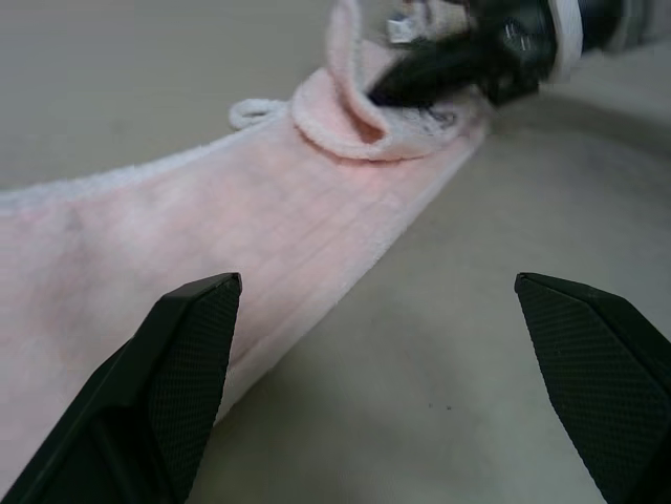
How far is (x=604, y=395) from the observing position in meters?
0.071

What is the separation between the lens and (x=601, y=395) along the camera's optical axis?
0.072m

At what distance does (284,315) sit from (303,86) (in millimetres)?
152

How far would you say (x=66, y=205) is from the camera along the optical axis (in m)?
0.175

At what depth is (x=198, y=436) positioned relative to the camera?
0.248 feet

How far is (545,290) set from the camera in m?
0.091

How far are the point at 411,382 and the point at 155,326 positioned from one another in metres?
0.104

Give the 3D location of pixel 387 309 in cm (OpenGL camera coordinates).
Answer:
(2.1, -2.3, -17.2)

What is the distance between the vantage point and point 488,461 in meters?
0.134

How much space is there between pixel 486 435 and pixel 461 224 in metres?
0.107

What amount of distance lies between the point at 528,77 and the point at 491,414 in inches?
7.18

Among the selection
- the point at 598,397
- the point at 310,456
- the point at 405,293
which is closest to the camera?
the point at 598,397

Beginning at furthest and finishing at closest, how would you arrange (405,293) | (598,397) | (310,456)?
(405,293) > (310,456) > (598,397)

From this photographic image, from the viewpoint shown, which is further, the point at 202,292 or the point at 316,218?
the point at 316,218

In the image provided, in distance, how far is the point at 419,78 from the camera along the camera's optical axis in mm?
239

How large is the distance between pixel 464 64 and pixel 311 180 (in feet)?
0.360

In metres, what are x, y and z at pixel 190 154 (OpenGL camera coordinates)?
(-0.072, 0.049, -0.204)

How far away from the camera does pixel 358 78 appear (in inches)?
9.33

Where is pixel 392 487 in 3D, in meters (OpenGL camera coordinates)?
(0.017, -0.072, -0.126)

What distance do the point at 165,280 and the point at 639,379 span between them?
14.6cm

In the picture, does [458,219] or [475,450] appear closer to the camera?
[475,450]

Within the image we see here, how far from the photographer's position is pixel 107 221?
17.2 cm

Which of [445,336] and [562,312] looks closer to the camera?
[562,312]
